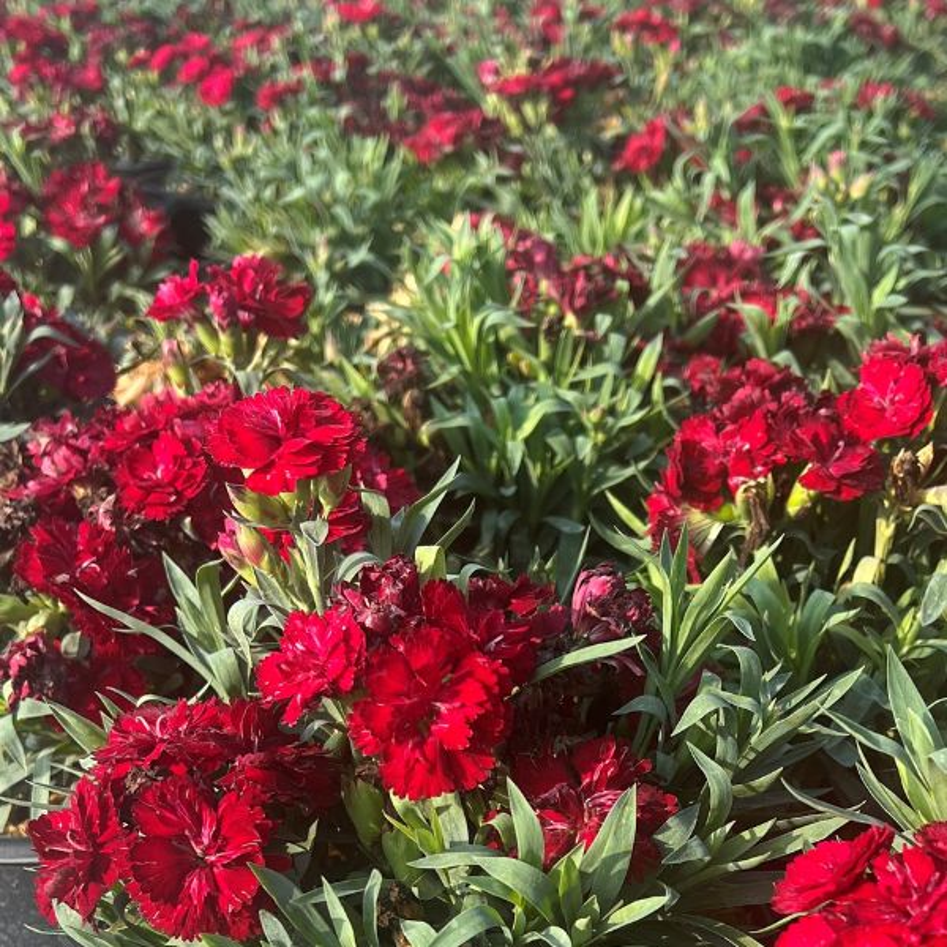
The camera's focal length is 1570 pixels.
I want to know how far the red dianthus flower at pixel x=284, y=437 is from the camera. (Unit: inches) Around 16.0 inches
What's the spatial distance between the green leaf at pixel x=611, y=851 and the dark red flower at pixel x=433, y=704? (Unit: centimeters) Around 6.1 centimeters
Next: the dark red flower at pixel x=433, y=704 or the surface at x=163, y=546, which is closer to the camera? The dark red flower at pixel x=433, y=704
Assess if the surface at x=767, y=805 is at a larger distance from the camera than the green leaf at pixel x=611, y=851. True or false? True
